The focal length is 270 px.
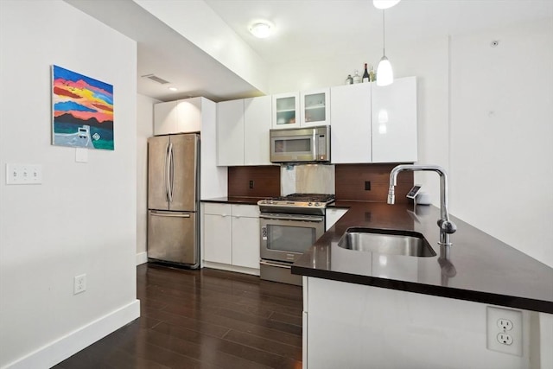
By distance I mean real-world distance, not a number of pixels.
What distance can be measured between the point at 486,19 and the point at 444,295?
323 cm

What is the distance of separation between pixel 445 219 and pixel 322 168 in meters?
2.30

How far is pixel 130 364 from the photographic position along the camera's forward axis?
170 centimetres

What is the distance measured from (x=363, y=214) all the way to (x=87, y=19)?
2.49 m

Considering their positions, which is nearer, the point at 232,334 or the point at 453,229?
the point at 453,229

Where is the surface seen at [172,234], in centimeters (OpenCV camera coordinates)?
(-138, 67, 358)

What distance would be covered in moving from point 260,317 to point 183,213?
5.96 feet

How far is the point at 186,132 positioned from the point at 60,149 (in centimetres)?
195

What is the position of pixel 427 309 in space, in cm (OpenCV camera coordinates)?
(45, 37, 80)

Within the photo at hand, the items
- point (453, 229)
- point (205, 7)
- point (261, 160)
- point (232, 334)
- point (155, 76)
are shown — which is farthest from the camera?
point (261, 160)

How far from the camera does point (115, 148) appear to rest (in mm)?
2113

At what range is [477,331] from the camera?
0.75m

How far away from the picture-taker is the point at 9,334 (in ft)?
4.88

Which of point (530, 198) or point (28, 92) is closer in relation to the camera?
point (28, 92)

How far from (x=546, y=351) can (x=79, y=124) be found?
2467 mm

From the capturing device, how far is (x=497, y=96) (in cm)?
286

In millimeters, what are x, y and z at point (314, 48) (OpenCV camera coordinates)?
(460, -1660, 3299)

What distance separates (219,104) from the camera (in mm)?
3818

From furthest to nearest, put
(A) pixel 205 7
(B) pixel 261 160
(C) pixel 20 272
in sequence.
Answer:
(B) pixel 261 160, (A) pixel 205 7, (C) pixel 20 272

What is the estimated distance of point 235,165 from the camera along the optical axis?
377cm

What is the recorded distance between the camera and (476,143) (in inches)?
115

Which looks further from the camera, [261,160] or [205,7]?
[261,160]

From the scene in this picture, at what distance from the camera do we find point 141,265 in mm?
3646
